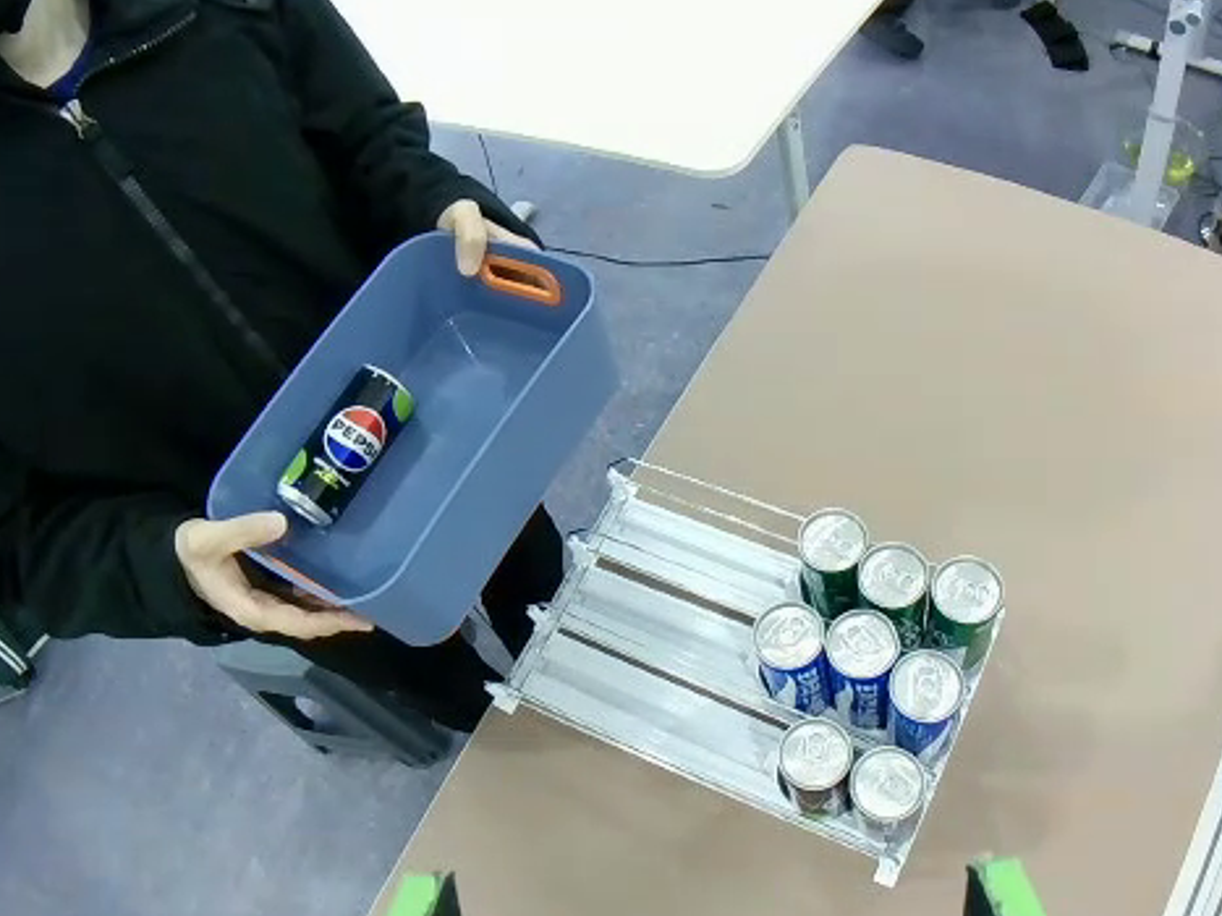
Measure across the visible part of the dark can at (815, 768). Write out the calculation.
Actual size ≈ 4.9 cm
Edge pixels: (778, 768), (849, 768)
Apparent size = 849 - 778 = 71 px
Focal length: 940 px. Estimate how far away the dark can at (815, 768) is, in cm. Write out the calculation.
Depth = focal length · actual size / apparent size = 940 · 4.9 / 71 = 64.9 cm
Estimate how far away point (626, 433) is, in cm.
204.4
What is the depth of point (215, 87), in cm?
55.5
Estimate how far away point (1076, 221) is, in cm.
95.4
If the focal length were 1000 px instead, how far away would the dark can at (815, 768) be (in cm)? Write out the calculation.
Depth = focal length · actual size / apparent size = 1000 · 4.9 / 71 = 69.0 cm
